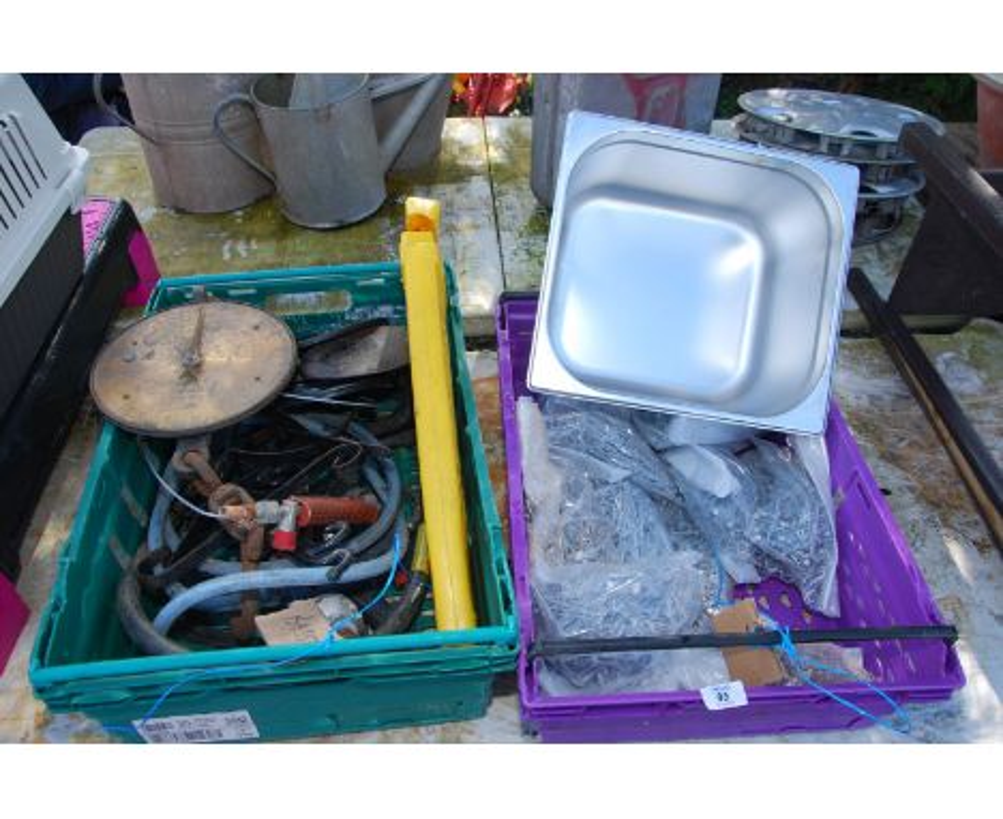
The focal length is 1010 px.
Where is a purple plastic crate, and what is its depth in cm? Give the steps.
Position in the image: (768, 708)
Endpoints: (511, 528), (961, 678)
Size in pixels = √((961 − 511)² + (678 − 528)²) = 474 px
True size ≈ 43.7 cm
Distance = focal length × true size ÷ size in pixels = 1010 × 43.7 ÷ 474 = 93.1 cm
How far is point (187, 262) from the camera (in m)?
1.458
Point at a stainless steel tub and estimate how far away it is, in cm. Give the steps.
Position in the image: (693, 277)
Endpoints: (556, 221), (834, 329)
Size in pixels = √((834 − 556)² + (329 − 221)²) = 298 px
True size ≈ 35.4 cm
Distance = focal length × true size ÷ size in pixels = 1010 × 35.4 ÷ 298 = 120.0 cm
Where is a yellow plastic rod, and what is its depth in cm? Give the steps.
Position in the image: (436, 417)
Endpoints: (414, 198), (453, 627)
Size in pixels = √((453 − 414)² + (627 − 198)²) = 431 px
True size ≈ 42.7 cm
Distance = focal length × true size ÷ size in pixels = 1010 × 42.7 ÷ 431 = 100.1 cm
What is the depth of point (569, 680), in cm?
93.4
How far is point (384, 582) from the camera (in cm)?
97.4
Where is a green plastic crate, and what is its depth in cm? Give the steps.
Position in the image: (251, 672)
Endpoints: (54, 710), (474, 419)
Size in pixels = √((474 − 54)² + (710 − 419)²) = 511 px
True size ≈ 44.5 cm
Distance = focal length × true size ÷ size in pixels = 1010 × 44.5 ÷ 511 = 88.0 cm
